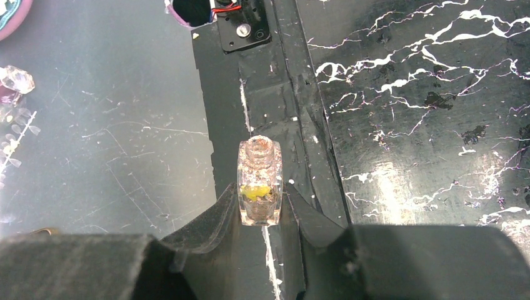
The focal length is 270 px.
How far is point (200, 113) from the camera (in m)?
0.36
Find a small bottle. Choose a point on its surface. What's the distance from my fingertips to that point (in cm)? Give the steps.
Where the fingertips would meet: pixel (251, 184), depth ≈ 14.9 cm
Small bottle: pixel (260, 181), depth ≈ 12.1 cm
Ahead = object depth - fingertip depth = 12.1 - 14.9 = -2.8 cm
Right of the fingertips ≈ 0.6 cm
Down from the fingertips ≈ -0.5 cm
Distance = √(ahead² + right² + down²) = √((-2.8)² + 0.6² + (-0.5)²) = 2.9 cm
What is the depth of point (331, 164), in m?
0.32
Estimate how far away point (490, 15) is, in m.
0.30
